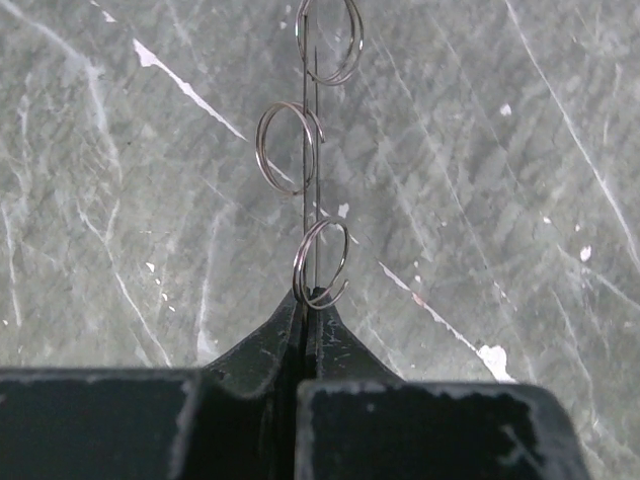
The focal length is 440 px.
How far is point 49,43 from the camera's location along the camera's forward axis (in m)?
0.294

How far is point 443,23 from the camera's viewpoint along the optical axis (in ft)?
0.849

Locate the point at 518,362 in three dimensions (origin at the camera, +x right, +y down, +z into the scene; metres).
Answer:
(0.116, 0.071, 0.251)

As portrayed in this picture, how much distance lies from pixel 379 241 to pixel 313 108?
91mm

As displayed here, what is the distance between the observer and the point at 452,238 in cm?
25.7

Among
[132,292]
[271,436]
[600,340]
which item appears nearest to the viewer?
[271,436]

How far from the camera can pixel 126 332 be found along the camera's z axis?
28.5 cm

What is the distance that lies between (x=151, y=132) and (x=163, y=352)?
142 millimetres

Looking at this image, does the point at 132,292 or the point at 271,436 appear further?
the point at 132,292

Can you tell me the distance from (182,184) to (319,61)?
0.115 metres

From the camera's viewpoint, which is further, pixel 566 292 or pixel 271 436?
pixel 566 292

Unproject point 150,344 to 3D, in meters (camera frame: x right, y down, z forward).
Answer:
(-0.109, 0.067, 0.283)

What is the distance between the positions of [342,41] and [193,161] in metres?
0.119

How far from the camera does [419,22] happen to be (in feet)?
0.856

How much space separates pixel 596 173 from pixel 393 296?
137 millimetres

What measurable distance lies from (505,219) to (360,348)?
193mm

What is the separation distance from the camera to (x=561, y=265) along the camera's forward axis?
0.248 m

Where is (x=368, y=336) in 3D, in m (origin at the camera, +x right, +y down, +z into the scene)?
(0.029, 0.058, 0.263)

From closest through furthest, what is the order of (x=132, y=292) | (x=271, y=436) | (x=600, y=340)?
(x=271, y=436)
(x=600, y=340)
(x=132, y=292)

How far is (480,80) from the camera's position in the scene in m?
0.256

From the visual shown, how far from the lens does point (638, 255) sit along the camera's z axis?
243mm

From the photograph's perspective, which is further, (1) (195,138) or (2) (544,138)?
(1) (195,138)

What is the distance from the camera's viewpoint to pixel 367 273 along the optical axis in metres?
0.264
